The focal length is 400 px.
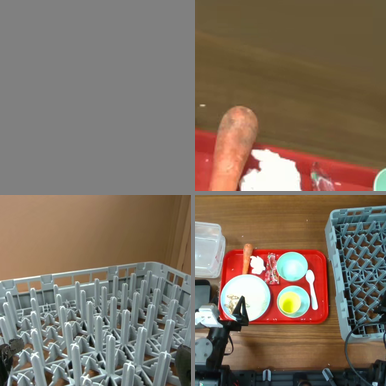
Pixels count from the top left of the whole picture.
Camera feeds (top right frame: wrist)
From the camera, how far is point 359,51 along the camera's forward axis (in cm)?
66.3

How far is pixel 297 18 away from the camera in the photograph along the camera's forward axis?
62.1 centimetres

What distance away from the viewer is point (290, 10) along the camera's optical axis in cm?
61.3

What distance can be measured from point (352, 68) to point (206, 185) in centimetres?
40.5

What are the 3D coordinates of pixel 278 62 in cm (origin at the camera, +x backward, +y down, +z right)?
(-61.1, -5.0, -1.9)

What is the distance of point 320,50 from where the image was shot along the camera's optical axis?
2.145 ft

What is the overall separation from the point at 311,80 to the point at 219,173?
0.307 meters

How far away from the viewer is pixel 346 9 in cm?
62.4

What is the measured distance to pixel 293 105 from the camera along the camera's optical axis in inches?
20.30

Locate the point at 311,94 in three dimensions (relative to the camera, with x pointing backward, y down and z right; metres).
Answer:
(-0.558, -0.001, 0.029)

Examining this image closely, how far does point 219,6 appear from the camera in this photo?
596mm

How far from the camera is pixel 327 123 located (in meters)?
0.506

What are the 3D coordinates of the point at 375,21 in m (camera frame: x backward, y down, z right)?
(-0.640, -0.119, 0.138)

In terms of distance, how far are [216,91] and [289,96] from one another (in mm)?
104

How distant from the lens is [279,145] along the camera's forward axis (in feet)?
1.404

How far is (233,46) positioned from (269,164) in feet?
1.017
